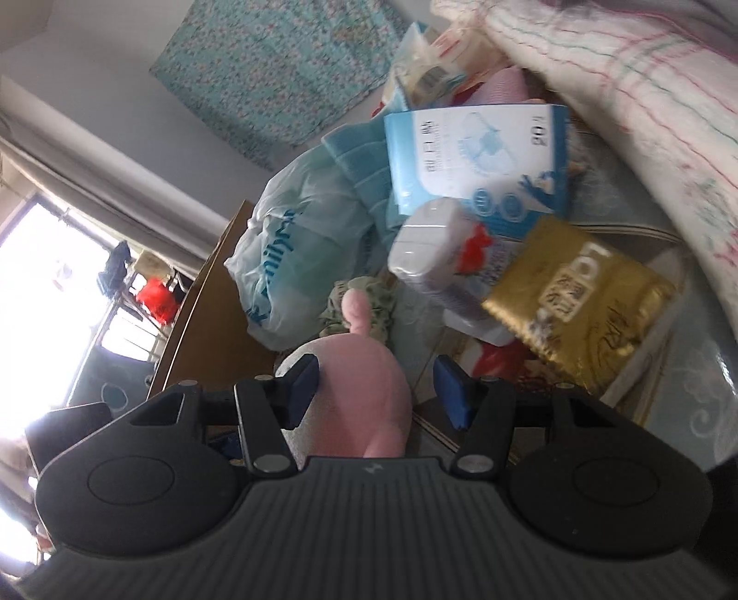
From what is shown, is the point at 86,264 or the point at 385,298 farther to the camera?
the point at 86,264

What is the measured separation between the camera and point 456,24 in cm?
34.2

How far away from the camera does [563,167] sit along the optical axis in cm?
13.8

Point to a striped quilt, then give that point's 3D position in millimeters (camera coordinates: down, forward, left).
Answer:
(646, 116), at (-72, 102, -118)

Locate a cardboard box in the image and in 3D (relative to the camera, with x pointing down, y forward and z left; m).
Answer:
(208, 323), at (0.047, 0.354, 0.187)

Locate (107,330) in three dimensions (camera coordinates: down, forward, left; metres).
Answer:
(0.385, 2.101, 2.106)

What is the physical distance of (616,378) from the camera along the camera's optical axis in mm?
91

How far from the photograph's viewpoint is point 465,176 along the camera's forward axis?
0.592 feet

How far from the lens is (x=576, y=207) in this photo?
0.577ft

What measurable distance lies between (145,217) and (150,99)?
0.749 metres

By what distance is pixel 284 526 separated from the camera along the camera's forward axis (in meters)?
0.044

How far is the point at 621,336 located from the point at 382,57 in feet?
6.131

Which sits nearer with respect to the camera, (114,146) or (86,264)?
(114,146)

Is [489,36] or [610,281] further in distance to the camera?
[489,36]

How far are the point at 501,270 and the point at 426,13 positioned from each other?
179.9 centimetres

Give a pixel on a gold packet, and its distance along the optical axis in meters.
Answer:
(581, 305), 0.111 meters

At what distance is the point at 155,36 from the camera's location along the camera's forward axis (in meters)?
1.346

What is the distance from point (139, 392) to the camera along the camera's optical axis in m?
2.023

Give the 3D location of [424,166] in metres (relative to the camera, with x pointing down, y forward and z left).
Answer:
(-0.070, 0.203, -0.030)

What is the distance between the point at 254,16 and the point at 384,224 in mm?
1823
